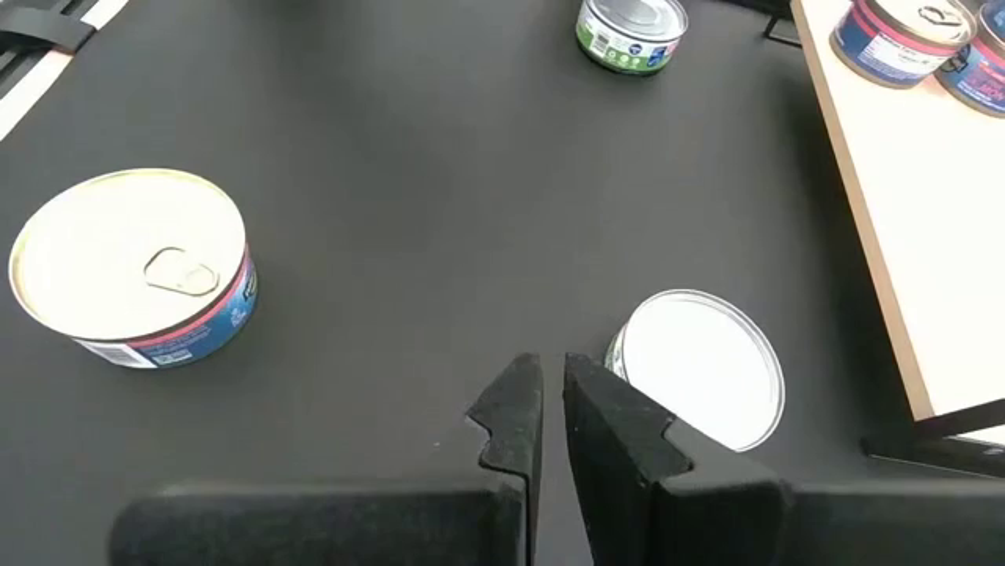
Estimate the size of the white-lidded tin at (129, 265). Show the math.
True span ≈ 8.8 cm
Opposite edges: (107, 174), (155, 366)
Apparent span = √((155 − 107)² + (366 − 174)²) = 198 px
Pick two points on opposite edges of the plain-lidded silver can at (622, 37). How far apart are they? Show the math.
True span ≈ 7.9 cm
Opposite edges: (578, 37), (680, 37)
Apparent span = 680 − 578 = 102 px
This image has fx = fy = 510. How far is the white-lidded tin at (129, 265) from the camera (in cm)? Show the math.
Distance from the camera = focal length × true span ÷ apparent span = 510 × 8.8 ÷ 198 = 22.7 cm
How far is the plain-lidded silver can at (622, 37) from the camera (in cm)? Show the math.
Distance from the camera = focal length × true span ÷ apparent span = 510 × 7.9 ÷ 102 = 39.5 cm
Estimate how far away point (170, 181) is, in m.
0.23
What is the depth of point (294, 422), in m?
0.23
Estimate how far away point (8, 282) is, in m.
0.24
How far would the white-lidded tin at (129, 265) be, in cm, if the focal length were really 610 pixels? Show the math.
Distance from the camera = focal length × true span ÷ apparent span = 610 × 8.8 ÷ 198 = 27.1 cm
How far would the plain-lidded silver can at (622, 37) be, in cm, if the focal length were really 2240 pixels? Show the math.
Distance from the camera = focal length × true span ÷ apparent span = 2240 × 7.9 ÷ 102 = 173.5 cm
